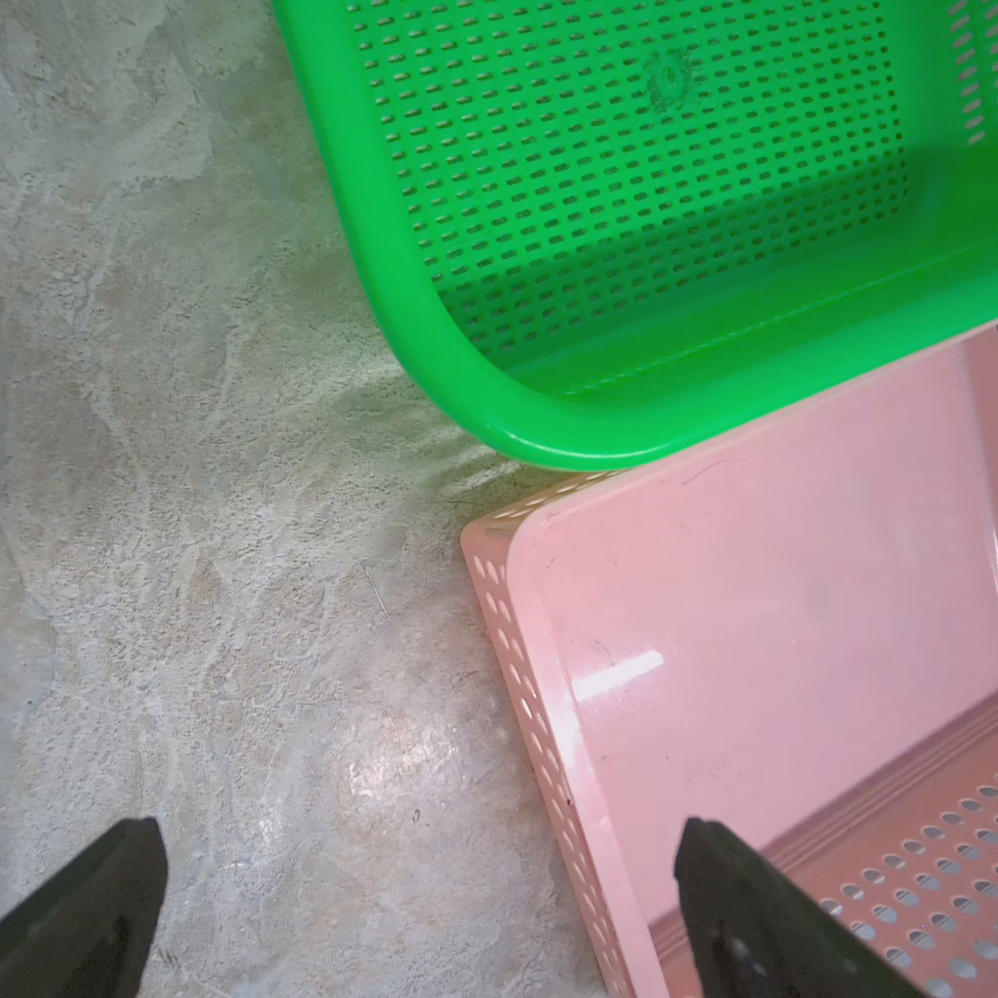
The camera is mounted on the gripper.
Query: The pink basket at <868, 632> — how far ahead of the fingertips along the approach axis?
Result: 7.0 inches
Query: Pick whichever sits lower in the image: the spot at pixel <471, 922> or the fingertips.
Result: the spot at pixel <471, 922>
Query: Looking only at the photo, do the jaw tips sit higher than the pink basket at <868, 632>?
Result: no
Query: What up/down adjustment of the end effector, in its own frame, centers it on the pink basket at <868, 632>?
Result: down by 3.8 inches
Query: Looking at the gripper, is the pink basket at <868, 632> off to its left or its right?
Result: right
